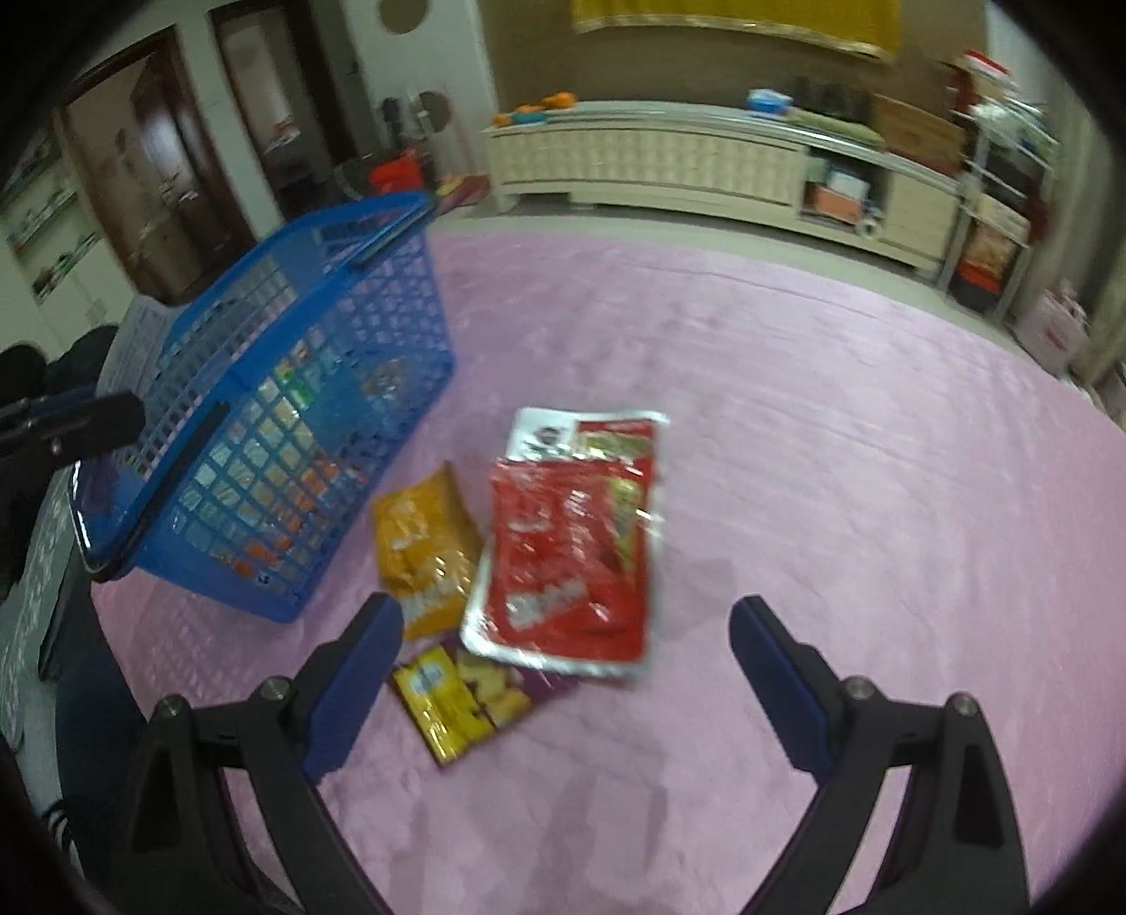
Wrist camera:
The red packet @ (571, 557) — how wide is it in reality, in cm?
Roughly 6.7 centimeters.
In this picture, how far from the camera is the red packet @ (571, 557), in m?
Roughly 0.180 meters.
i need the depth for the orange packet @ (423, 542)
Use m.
I'd estimate 0.205 meters.
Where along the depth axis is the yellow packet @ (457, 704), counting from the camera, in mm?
Somewhere near 158 millimeters.
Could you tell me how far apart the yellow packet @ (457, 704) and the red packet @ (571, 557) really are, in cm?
Approximately 8.0 centimeters.
